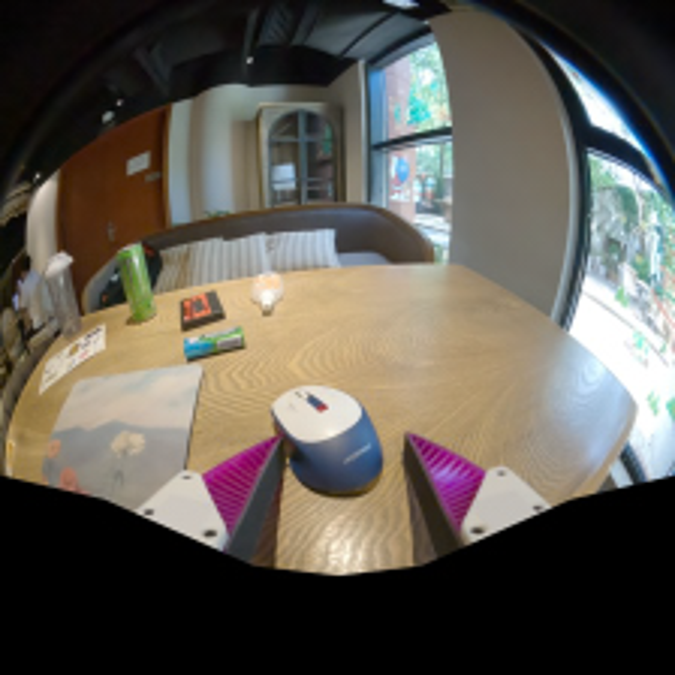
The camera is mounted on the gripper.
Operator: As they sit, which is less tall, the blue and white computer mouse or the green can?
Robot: the blue and white computer mouse
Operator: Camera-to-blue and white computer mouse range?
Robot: approx. 163 millimetres
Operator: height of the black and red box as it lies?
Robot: approx. 16 millimetres
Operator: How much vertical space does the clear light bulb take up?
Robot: approx. 24 millimetres
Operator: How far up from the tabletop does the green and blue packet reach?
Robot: approx. 22 millimetres
